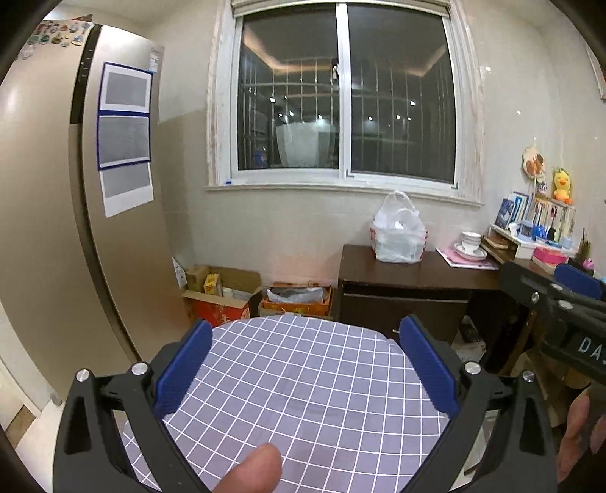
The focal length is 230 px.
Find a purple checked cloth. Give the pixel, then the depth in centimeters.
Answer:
(303, 379), 38.9 centimeters

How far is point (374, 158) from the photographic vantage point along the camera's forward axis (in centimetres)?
116.0

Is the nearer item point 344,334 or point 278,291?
point 344,334

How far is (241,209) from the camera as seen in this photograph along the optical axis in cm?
131.6

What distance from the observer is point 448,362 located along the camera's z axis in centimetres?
6.8

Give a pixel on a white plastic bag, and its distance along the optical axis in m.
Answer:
(398, 235), 0.971 m

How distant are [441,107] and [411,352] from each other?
4.635 ft

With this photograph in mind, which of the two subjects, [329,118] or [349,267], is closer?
[349,267]

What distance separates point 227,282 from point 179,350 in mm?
1511

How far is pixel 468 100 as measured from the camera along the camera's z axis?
824mm

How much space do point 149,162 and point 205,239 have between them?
701 millimetres

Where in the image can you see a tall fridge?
(57, 228)

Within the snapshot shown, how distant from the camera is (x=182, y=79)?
1.056 metres

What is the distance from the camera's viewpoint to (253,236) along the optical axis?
4.470 ft

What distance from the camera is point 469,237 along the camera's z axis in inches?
39.75

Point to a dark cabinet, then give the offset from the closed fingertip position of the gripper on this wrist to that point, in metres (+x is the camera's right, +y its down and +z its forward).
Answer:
[398, 288], offset (0.367, 0.104, 0.727)

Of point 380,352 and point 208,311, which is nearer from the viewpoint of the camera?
point 380,352

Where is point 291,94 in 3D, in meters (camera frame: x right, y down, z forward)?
(-0.081, -0.939, 1.150)

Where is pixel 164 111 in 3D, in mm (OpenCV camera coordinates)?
(-963, -972, 1160)

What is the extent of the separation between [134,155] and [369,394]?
112.1cm

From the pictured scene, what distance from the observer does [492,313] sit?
0.928 metres
